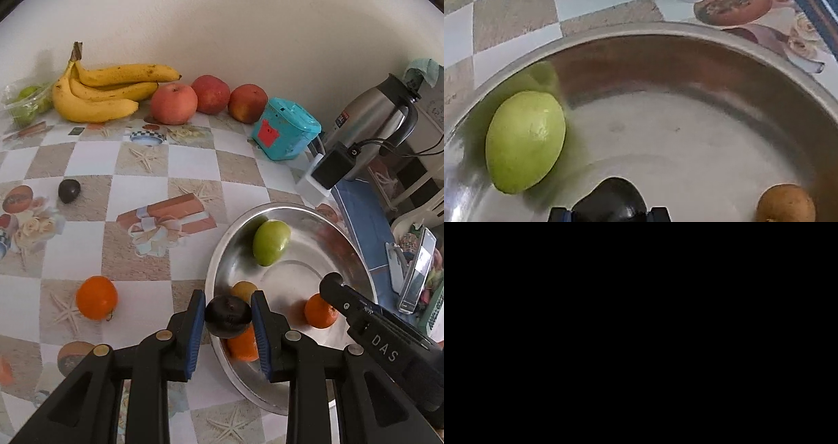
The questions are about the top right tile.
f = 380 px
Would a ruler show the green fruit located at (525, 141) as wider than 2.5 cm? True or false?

true

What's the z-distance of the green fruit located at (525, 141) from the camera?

17.4 cm

